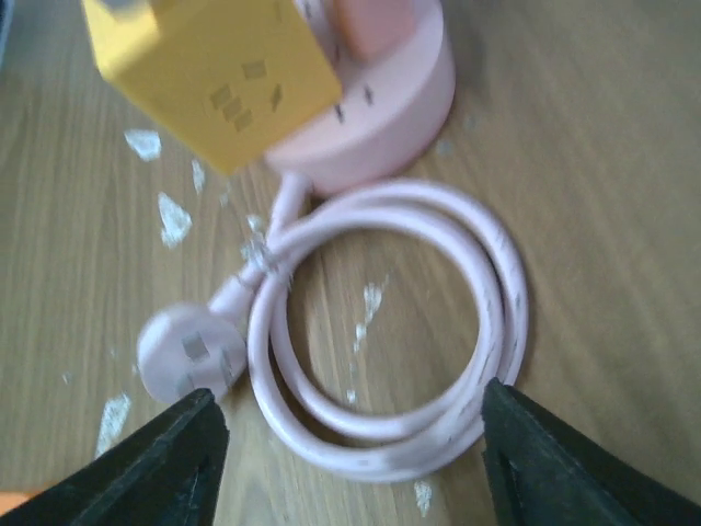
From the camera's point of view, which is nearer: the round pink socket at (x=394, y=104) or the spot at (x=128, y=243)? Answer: The round pink socket at (x=394, y=104) is the nearer one.
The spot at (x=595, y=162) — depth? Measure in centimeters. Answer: Looks like 15.0 centimeters.
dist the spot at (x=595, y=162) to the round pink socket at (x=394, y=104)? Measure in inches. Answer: It's about 2.9 inches.
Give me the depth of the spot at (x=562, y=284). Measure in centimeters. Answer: I'd say 14.0 centimeters.
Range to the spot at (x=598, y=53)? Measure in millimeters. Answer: Roughly 165 millimeters from the viewpoint.
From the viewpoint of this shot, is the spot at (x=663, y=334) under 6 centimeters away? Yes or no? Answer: no
